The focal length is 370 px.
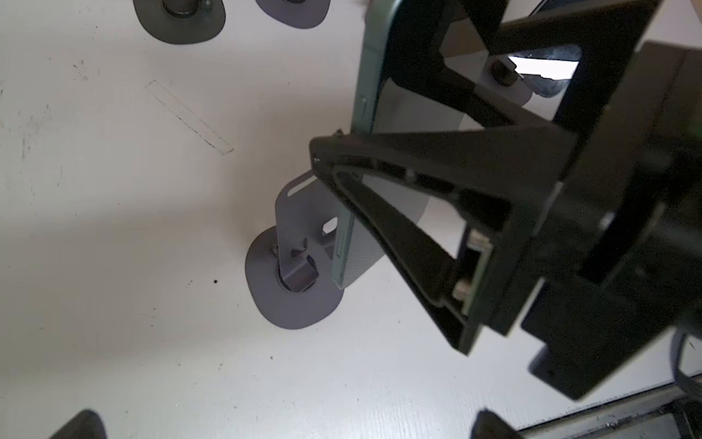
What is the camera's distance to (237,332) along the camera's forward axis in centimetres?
27.5

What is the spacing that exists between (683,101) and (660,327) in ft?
0.148

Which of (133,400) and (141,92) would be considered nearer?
(133,400)

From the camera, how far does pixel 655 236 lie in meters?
0.073

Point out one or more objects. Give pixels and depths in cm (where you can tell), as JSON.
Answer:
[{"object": "grey phone stand", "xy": [293, 230]}, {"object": "green-edged phone", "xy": [377, 81], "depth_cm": 10.4}]

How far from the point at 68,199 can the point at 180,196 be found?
0.082m

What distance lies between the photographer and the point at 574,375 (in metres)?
0.105

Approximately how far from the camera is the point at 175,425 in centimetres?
24.2

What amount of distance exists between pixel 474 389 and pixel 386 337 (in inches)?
3.54

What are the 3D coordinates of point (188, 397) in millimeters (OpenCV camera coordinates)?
(-118, 120, 250)

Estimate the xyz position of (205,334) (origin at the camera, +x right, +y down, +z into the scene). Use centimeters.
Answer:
(-11.1, 8.2, 26.5)

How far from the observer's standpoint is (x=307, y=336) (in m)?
0.296

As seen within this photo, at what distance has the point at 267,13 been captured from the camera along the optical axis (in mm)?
366

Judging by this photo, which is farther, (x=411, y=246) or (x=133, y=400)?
(x=133, y=400)

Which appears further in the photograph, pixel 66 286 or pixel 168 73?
pixel 168 73

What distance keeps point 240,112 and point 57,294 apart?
0.200 meters

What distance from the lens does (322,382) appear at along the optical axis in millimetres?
292

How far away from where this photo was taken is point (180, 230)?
27.8 cm
